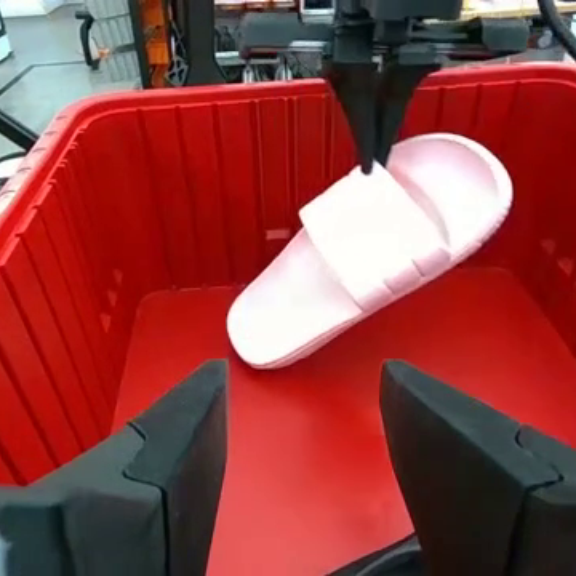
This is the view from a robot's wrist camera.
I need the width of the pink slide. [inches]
3.6 in.
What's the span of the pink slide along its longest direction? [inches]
9.6 in.
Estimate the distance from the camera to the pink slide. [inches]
13.2 in.
